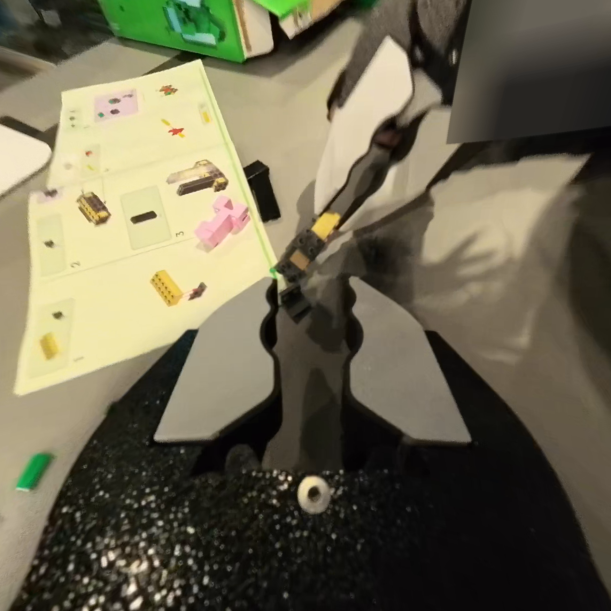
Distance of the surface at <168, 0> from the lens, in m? 0.349 m.
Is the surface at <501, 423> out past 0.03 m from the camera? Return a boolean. true
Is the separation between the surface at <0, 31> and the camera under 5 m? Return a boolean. true
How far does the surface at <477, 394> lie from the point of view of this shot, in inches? That's 2.8 in.
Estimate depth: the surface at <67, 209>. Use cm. Maybe 23.4 cm.
